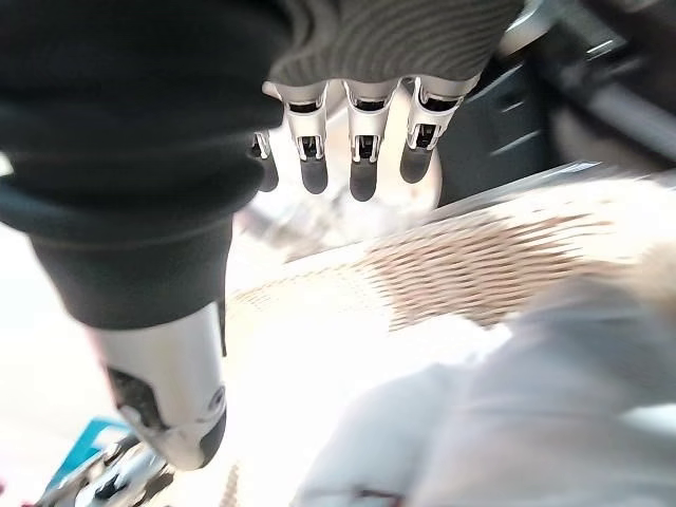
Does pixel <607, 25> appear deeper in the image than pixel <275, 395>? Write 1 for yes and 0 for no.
0
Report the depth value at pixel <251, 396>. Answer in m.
around 0.365 metres
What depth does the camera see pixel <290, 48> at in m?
around 0.062 metres
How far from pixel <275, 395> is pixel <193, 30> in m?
around 0.335 metres
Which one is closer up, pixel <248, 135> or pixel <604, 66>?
pixel <248, 135>
